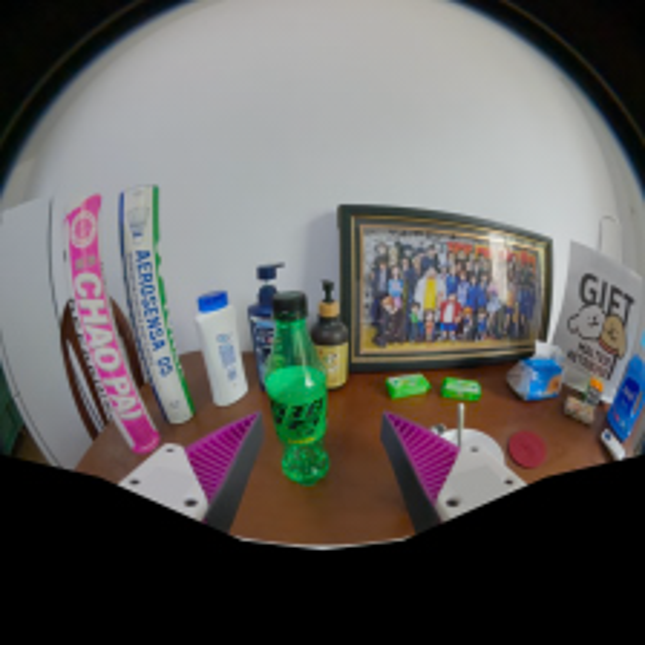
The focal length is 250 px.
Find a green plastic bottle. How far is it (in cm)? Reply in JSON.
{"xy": [298, 398], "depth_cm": 22.2}
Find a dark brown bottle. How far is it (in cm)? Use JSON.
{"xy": [329, 341], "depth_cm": 44.4}
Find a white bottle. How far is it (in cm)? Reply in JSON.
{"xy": [223, 346], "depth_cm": 40.4}
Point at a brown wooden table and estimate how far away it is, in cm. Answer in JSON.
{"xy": [346, 496], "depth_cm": 26.3}
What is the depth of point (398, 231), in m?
0.492
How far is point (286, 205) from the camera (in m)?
0.519
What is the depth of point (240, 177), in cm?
49.4
